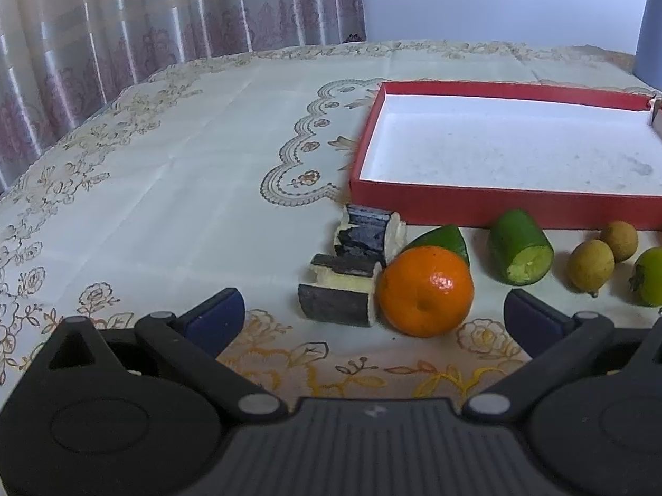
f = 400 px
Looking at the picture, is the green fruit @ (660,276) down or up from the cream embroidered cloth @ (208,181)? Just say which.
Answer:
down
Horizontal centring check: should the cream embroidered cloth @ (208,181) move left or right, with the camera held still?
Answer:
right
where is the small orange @ (425,291) relative to the cream embroidered cloth @ (208,181) in camera left/right, up/down, forward/back terms? Roughly is fine.
Answer:
7 in to the right, then 2 in down, then 6 in back
Is the small orange @ (425,291) wider than 0.99 in in width? Yes or no?
Answer:
yes
Moving the green fruit @ (660,276) horizontally to reach the cream embroidered cloth @ (208,181): right or left?
Answer:
left
The green fruit @ (660,276) is fixed in place. Closer to the camera or farther from it: which way does the cream embroidered cloth @ (208,181) have to go to reach it?
Answer:
closer
